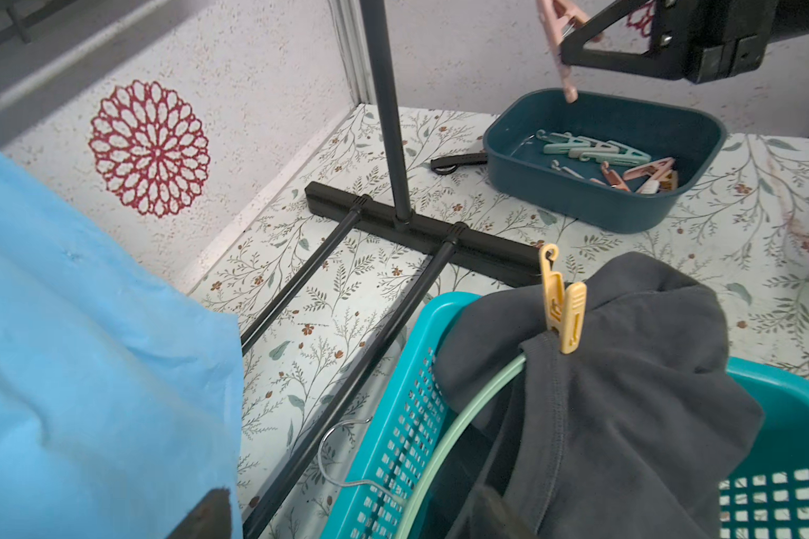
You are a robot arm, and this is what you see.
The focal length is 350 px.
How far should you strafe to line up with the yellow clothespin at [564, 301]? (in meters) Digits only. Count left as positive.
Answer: -0.134
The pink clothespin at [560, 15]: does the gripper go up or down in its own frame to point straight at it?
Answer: up
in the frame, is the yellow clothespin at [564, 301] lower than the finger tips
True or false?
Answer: false
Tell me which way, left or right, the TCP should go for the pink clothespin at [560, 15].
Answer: right
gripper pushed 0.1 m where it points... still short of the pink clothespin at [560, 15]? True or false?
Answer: true
